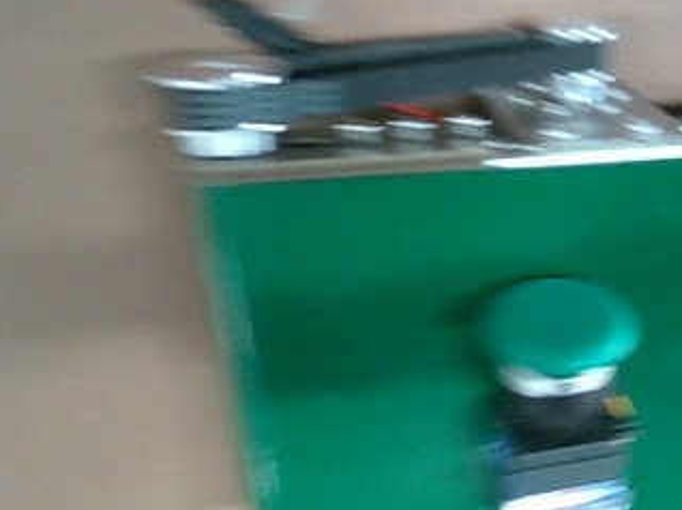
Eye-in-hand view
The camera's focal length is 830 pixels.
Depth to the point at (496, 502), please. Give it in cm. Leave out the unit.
25.8
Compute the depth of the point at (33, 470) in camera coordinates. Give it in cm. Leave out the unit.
34.2
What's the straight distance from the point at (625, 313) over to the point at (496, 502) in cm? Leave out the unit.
7.3
